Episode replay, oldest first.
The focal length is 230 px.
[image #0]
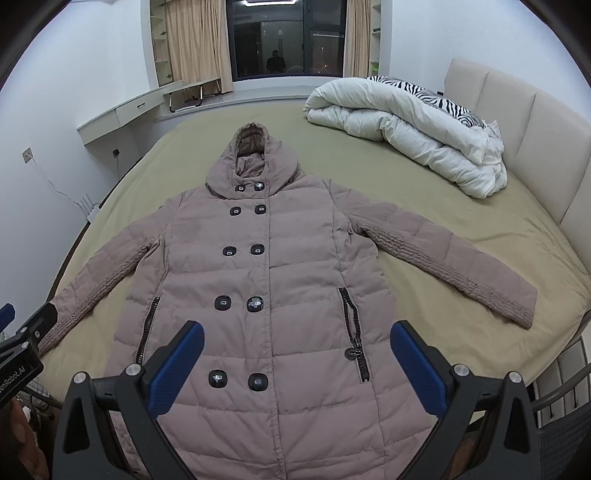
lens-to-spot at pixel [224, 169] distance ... 54.8 cm
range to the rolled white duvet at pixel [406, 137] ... 66.4 cm
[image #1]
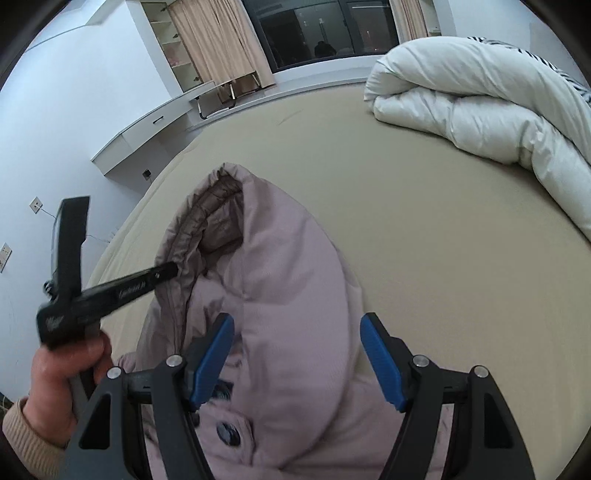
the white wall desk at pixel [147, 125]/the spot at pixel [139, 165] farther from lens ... The spot at pixel [139, 165]
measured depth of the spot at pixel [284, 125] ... 67.3 cm
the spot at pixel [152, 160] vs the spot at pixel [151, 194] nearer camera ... The spot at pixel [151, 194]
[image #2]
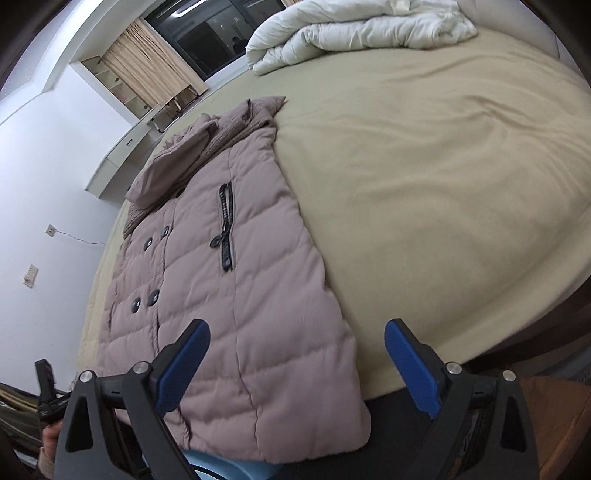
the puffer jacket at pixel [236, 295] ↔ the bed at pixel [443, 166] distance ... 21.1 cm
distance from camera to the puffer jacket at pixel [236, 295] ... 18.0 cm
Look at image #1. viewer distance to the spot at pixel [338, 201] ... 34.6 cm
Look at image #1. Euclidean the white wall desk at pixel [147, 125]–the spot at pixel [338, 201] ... 158.5 cm
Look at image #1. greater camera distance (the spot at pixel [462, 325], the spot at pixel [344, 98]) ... The spot at pixel [344, 98]
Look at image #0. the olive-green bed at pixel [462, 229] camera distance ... 45.5 cm
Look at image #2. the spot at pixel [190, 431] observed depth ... 14.6 cm
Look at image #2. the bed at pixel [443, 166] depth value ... 15.7 cm
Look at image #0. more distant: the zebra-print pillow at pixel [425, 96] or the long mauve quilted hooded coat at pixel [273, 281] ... The zebra-print pillow
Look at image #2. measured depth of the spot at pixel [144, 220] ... 39.0 cm
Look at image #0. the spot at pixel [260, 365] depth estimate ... 25.9 cm
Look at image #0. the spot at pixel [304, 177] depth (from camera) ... 55.5 cm
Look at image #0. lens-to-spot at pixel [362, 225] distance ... 43.9 cm
